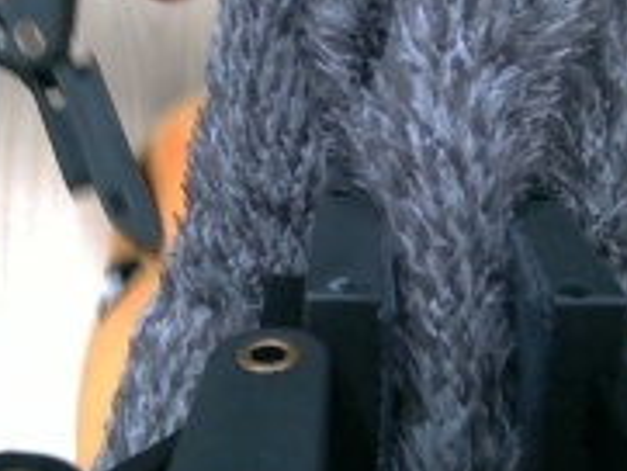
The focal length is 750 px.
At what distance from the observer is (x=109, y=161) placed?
14.6 cm

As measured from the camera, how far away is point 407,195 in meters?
0.085

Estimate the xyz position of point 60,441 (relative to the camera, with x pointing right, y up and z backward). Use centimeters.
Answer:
(-7.4, -6.0, -23.0)

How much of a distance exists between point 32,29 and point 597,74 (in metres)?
0.108

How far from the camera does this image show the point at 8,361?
0.799 feet

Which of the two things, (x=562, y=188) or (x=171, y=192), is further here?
(x=171, y=192)

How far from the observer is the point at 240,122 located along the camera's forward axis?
0.308 feet

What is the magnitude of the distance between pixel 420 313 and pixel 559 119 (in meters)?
0.030

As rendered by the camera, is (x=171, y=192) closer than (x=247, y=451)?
No

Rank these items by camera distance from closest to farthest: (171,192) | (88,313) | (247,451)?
(247,451)
(171,192)
(88,313)

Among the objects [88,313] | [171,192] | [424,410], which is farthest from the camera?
[88,313]

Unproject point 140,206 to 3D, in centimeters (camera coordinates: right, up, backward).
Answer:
(-3.3, 0.6, -14.7)

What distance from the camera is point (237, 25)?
0.093 metres

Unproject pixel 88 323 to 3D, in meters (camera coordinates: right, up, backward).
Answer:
(-0.073, -0.028, -0.251)

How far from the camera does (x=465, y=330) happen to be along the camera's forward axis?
0.083 meters

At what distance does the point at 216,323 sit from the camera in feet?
0.315

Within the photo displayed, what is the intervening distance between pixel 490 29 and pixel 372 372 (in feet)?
0.133

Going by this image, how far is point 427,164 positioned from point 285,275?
2.2cm

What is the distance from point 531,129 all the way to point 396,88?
1.6 cm

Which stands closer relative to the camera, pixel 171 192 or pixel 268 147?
pixel 268 147

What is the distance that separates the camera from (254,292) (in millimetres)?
95

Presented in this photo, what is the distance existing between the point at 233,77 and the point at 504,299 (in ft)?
0.139

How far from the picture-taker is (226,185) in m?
0.095
